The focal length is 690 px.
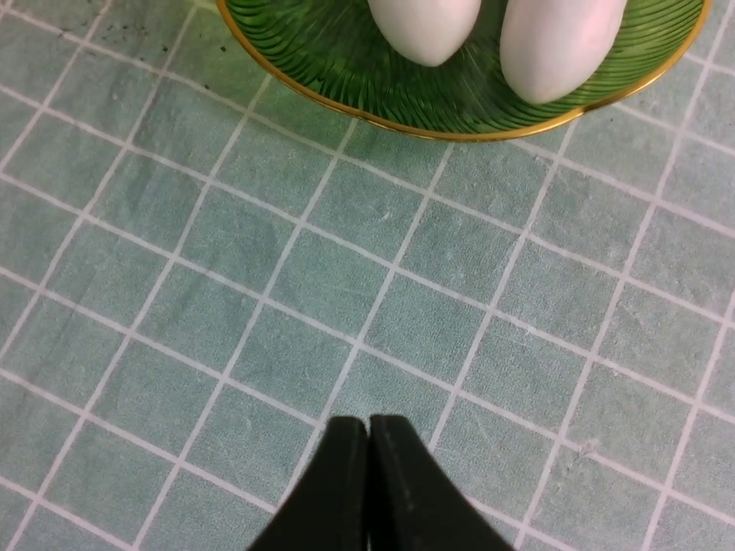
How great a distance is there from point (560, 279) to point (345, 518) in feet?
0.841

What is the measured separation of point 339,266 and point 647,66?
160mm

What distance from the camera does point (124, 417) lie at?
0.994 feet

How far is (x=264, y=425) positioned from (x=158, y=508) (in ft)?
0.185

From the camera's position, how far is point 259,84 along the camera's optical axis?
343mm

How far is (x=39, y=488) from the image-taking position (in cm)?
29.5

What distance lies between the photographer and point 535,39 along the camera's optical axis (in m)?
0.305

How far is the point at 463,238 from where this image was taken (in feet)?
1.064

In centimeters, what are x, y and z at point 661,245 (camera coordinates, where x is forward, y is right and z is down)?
(32.5, 13.4, -1.4)

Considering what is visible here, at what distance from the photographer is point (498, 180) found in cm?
33.3

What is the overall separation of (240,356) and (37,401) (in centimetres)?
9.2

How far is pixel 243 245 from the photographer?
0.321 meters

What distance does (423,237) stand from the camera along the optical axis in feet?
1.068

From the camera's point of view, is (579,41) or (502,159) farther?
(502,159)

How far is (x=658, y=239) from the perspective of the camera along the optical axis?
1.068 ft

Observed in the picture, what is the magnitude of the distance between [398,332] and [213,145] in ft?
0.414

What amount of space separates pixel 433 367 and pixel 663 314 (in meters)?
0.106

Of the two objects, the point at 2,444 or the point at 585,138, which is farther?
the point at 585,138

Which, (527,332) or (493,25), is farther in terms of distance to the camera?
(493,25)

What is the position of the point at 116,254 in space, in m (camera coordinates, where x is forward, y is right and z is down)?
(0.321, -0.117, -0.010)

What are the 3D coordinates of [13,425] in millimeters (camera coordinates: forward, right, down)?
(302, -156, 66)
